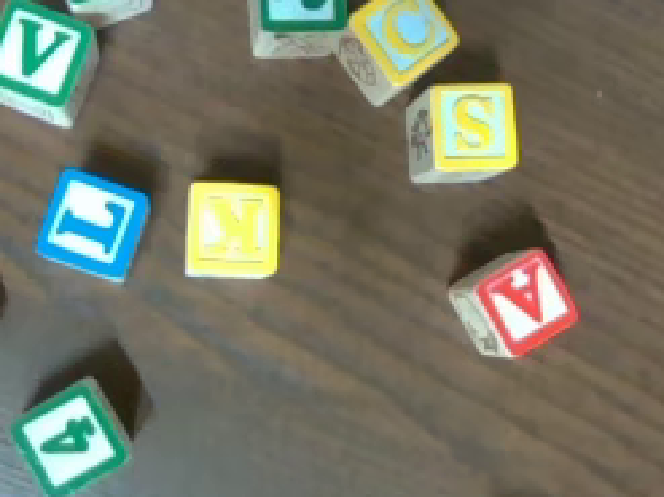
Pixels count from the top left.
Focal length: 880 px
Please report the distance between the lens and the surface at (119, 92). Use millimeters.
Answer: 318
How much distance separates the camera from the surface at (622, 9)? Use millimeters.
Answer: 359
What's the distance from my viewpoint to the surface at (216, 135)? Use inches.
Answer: 12.7
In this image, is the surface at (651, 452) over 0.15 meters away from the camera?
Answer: yes
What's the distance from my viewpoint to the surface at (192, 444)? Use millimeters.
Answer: 312
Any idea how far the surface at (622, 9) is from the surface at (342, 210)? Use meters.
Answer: 0.139
